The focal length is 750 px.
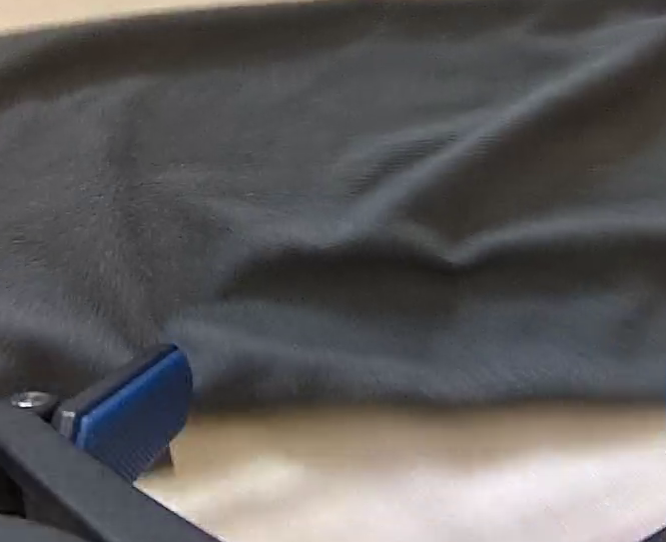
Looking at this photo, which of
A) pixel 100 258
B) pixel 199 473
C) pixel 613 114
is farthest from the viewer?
pixel 613 114

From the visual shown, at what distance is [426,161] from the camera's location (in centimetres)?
20.6

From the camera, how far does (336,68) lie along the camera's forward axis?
0.229 meters

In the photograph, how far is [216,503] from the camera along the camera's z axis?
6.56 inches

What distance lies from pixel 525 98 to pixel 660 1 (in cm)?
8.2

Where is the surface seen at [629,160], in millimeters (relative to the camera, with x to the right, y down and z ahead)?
(88, -32, 208)

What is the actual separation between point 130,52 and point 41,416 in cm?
16.4

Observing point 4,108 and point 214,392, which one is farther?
point 4,108

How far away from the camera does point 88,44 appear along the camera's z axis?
0.763ft

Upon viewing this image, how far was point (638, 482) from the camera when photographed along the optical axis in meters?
0.167

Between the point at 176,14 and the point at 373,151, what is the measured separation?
3.51 inches

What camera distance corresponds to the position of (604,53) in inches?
8.91

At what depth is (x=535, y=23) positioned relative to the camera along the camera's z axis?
236mm

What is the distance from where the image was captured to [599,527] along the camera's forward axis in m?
0.161

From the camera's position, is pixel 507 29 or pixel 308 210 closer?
pixel 308 210

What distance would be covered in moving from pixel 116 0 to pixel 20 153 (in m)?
0.077

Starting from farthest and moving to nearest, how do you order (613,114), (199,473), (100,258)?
(613,114) → (100,258) → (199,473)

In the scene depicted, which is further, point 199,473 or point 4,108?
point 4,108

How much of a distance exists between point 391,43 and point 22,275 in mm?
135

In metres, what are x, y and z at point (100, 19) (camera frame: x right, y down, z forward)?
(-0.082, -0.083, 0.238)

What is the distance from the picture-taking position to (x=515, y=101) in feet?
0.709

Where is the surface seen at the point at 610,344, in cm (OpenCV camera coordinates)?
(7.1, 2.0, 18.3)

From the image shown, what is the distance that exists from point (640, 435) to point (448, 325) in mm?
56
